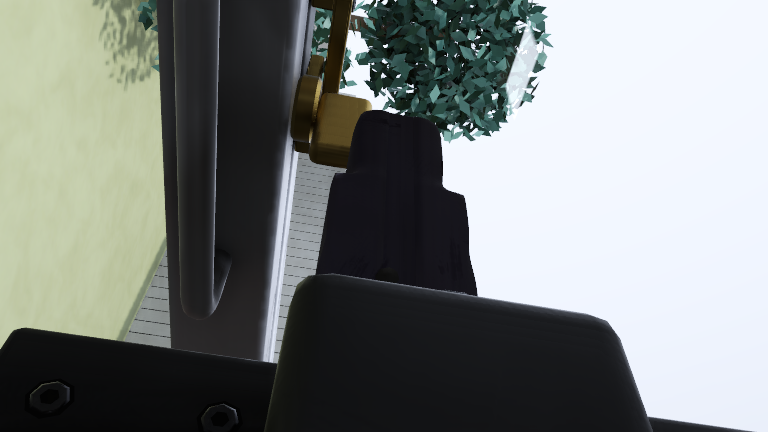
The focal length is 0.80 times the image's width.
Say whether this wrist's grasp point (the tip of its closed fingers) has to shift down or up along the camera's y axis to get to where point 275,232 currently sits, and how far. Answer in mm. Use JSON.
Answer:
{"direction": "down", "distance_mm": 20}

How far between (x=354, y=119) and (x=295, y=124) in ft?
0.062

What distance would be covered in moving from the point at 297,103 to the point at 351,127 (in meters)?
0.019

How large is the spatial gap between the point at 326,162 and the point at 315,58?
0.055 meters

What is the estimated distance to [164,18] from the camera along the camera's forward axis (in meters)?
0.171

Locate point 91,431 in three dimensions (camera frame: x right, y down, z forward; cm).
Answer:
(-3.0, 2.2, 6.3)

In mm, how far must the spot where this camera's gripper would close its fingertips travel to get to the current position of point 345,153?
29

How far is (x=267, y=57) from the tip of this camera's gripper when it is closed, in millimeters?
51

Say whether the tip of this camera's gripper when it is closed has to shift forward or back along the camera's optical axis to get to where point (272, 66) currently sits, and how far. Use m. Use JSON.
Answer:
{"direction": "forward", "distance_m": 0.022}

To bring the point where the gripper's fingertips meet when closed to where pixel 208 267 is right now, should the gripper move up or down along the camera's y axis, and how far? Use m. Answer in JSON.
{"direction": "down", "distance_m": 0.030}

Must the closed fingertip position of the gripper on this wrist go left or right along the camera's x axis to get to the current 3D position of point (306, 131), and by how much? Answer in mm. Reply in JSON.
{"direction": "left", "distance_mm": 26}

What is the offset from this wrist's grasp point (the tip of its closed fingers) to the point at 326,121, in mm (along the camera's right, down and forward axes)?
(-19, -15, 35)

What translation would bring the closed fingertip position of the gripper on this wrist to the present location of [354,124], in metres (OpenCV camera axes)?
(-0.011, -0.015, 0.037)

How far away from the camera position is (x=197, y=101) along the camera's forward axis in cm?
14.8

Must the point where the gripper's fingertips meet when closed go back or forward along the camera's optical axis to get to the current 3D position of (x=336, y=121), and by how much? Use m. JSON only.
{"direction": "forward", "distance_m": 0.036}

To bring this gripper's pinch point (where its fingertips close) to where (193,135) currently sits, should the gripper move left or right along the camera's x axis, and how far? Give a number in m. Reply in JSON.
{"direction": "left", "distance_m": 0.049}

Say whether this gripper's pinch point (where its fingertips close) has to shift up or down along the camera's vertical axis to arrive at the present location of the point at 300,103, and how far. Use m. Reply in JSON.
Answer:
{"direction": "up", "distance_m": 0.021}

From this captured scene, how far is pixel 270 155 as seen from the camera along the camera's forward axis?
7.81 inches

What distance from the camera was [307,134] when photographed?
0.199 metres

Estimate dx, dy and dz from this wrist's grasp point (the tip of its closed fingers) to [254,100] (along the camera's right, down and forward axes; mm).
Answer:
(-41, -21, 29)
